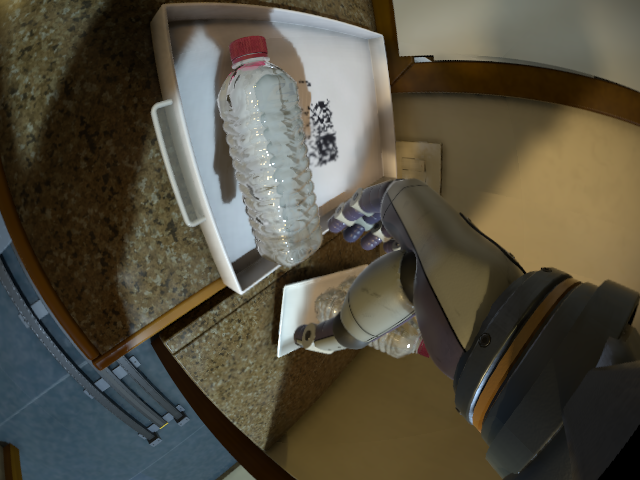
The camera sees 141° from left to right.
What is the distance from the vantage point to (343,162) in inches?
13.85

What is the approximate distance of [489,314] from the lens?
0.06 meters

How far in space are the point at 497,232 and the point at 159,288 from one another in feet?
1.68

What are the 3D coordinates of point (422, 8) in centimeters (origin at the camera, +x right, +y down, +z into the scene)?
(16.2, -36.6, 27.1)

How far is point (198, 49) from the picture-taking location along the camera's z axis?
0.16 metres

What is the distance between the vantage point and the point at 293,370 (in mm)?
439

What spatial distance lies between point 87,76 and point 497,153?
51.6 centimetres

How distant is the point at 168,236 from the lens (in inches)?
7.61

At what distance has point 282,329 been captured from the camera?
38.2 cm

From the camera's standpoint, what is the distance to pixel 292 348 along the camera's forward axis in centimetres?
39.1

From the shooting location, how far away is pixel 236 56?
16.2cm

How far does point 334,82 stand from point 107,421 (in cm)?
148.1

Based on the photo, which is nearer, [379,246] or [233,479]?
[379,246]

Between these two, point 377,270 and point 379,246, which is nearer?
point 377,270

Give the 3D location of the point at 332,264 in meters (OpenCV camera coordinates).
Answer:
(0.022, 0.043, 0.457)

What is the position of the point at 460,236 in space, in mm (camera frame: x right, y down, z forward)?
(50, -1, 83)

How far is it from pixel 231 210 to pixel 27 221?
18.3cm

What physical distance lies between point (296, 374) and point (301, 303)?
0.16 m

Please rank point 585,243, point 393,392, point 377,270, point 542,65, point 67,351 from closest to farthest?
point 377,270
point 542,65
point 585,243
point 393,392
point 67,351

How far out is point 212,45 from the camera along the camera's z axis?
0.17 metres

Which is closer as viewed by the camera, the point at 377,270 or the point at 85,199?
the point at 377,270

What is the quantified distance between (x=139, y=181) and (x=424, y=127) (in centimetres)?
43.4

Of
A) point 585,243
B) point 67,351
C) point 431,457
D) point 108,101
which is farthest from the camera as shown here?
point 67,351
